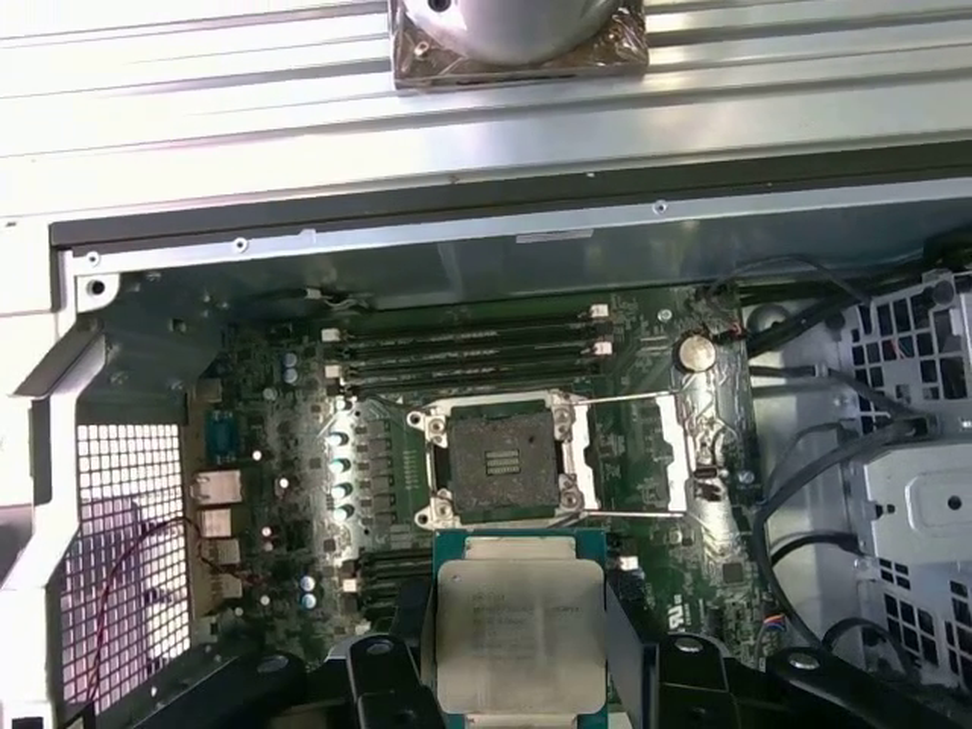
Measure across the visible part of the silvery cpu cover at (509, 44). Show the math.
Physical span ≈ 15.6 cm
Opposite edges: (392, 44), (646, 44)
Span in the image = 646 − 392 = 254 px
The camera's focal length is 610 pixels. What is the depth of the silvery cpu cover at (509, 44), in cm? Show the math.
Depth = focal length × physical span / span in the image = 610 × 15.6 / 254 = 37.5 cm
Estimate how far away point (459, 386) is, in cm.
34.0
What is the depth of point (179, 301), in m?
0.260
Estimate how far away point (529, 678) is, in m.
0.152
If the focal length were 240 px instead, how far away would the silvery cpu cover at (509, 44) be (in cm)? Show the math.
Depth = focal length × physical span / span in the image = 240 × 15.6 / 254 = 14.7 cm
